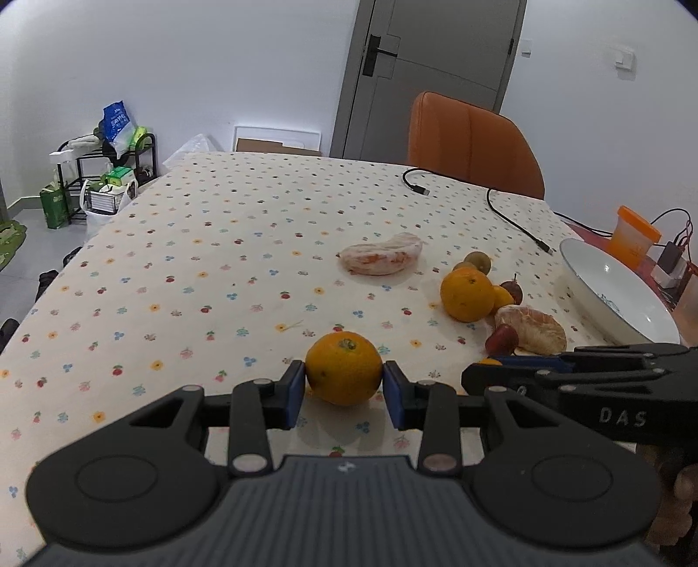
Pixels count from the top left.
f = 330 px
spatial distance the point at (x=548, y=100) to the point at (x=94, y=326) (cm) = 171.8
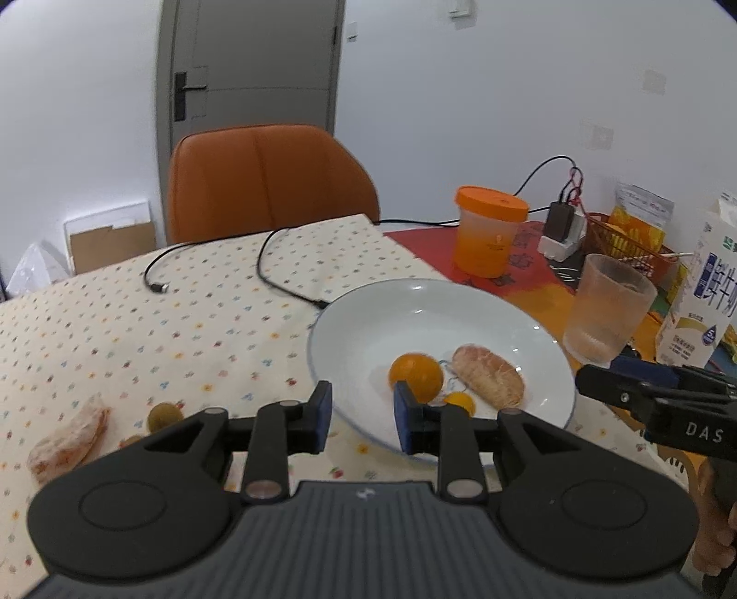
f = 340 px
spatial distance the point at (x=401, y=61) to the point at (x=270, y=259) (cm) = 111.2
